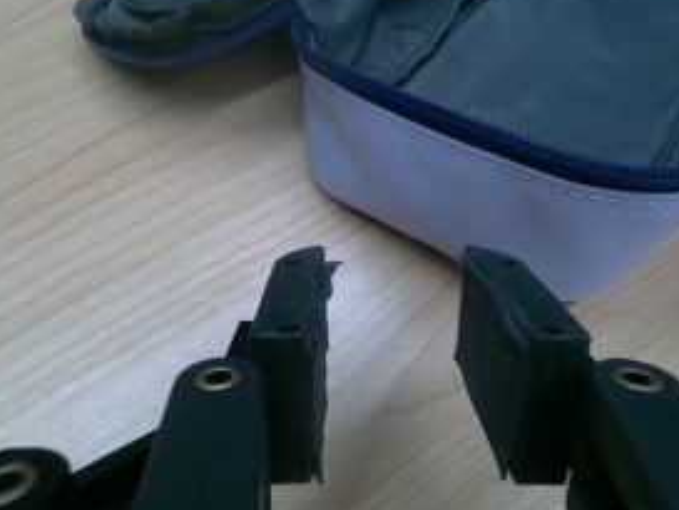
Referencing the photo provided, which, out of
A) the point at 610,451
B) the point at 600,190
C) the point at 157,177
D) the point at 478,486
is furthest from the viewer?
the point at 157,177

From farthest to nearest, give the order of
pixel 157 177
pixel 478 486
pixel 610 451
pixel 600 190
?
pixel 157 177 → pixel 478 486 → pixel 600 190 → pixel 610 451

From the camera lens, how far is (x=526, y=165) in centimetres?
10.1

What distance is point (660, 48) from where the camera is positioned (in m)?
0.191

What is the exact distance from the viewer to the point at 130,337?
0.140 m

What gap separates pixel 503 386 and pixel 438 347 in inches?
2.33

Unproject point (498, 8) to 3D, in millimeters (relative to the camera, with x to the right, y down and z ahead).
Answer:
(59, -91, 201)

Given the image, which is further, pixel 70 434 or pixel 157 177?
pixel 157 177

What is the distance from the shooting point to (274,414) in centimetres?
7.2

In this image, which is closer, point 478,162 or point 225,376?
point 225,376

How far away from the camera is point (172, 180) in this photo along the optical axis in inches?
6.65

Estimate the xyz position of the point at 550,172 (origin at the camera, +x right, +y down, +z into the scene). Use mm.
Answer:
(39, -15, 99)

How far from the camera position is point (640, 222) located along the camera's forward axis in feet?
0.362

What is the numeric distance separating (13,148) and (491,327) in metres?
0.167

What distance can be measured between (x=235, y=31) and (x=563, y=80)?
4.33 inches

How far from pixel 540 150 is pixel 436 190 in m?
0.029

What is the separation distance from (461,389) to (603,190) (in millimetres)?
59

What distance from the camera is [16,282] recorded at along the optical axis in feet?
0.488

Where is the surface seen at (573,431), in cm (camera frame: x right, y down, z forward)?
(3.2, 2.4, 7.4)

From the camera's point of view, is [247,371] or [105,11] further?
[105,11]

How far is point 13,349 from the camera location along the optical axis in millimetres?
138

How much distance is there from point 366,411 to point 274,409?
6.1 centimetres

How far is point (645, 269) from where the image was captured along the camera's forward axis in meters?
0.149
